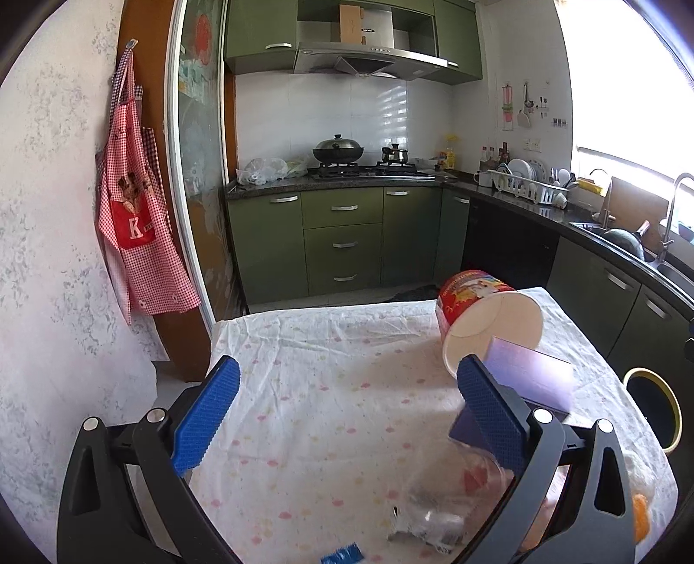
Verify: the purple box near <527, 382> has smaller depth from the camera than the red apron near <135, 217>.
yes
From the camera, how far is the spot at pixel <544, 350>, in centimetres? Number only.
32.6
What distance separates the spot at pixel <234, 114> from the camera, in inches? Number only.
56.8
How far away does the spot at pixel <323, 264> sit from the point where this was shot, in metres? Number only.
1.564
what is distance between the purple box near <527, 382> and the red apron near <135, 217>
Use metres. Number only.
0.968
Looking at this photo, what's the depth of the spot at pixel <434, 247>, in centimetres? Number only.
168.3
